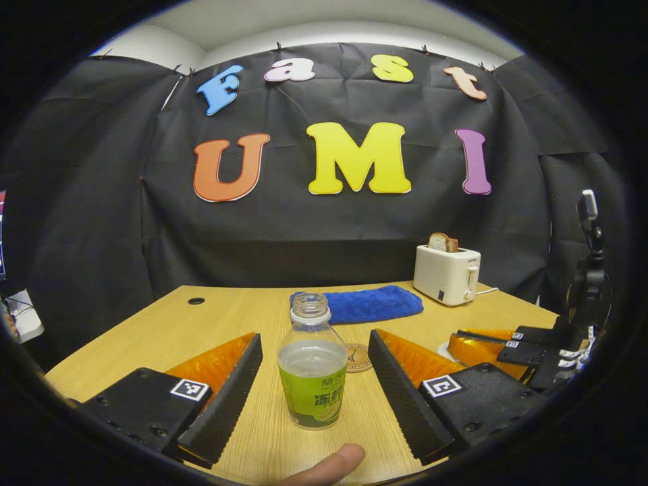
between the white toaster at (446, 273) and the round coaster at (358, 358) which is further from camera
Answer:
the white toaster
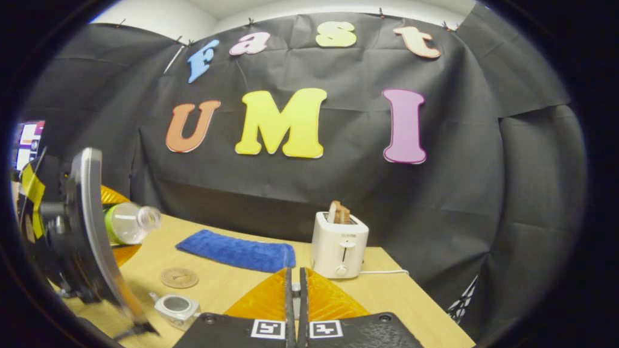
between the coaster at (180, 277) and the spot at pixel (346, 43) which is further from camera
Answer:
the spot at pixel (346, 43)
